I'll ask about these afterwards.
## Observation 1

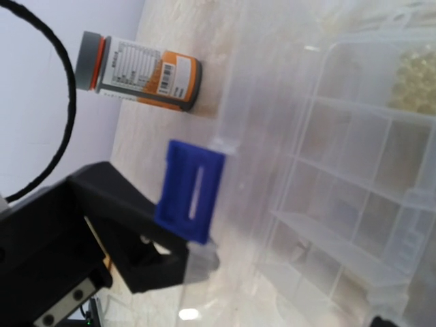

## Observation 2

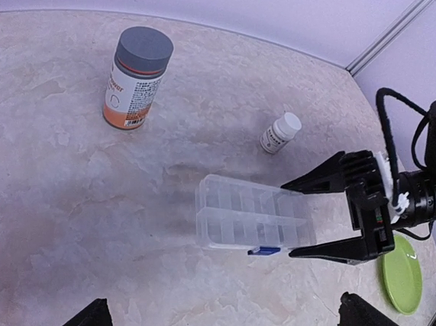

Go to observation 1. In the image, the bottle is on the left.
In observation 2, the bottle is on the right.
